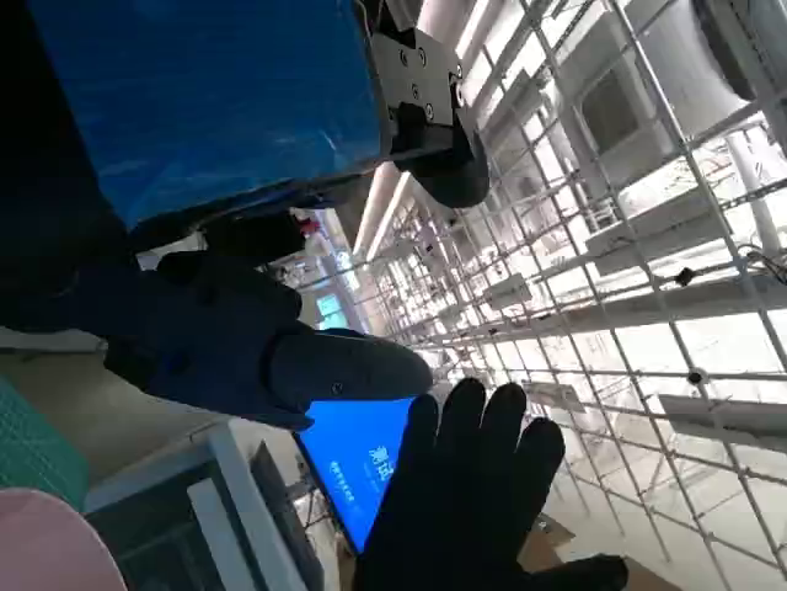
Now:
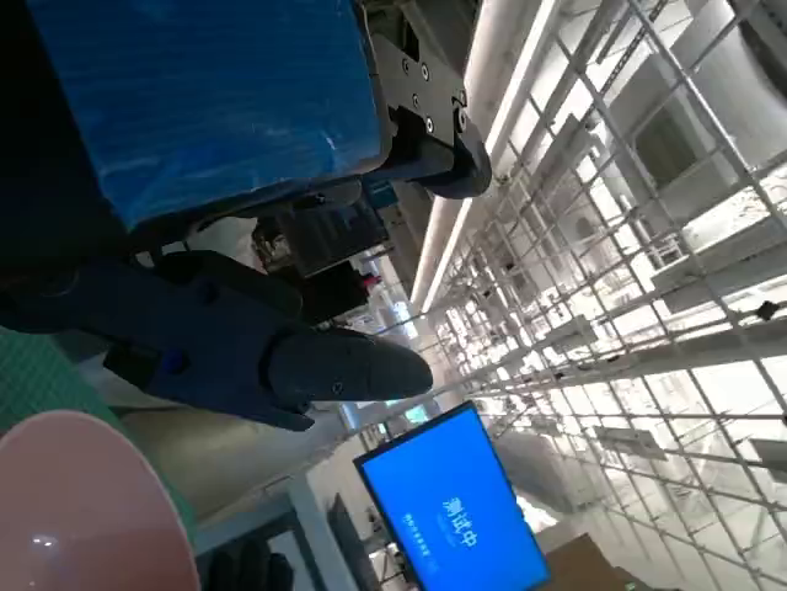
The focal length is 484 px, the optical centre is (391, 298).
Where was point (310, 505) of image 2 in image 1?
[232, 453]
